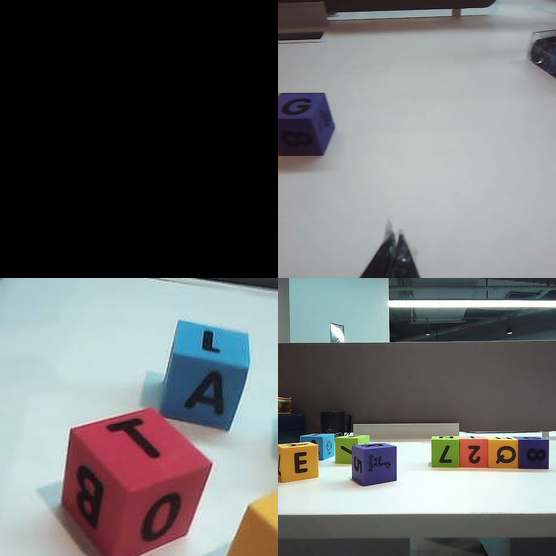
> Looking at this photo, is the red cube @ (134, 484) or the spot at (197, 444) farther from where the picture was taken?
The spot at (197, 444).
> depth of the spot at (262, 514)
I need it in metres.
~0.238 m.
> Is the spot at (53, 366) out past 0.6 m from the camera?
No.
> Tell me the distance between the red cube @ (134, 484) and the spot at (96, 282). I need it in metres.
~0.365 m.
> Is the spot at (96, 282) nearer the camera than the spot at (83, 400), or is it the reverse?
The spot at (83, 400).
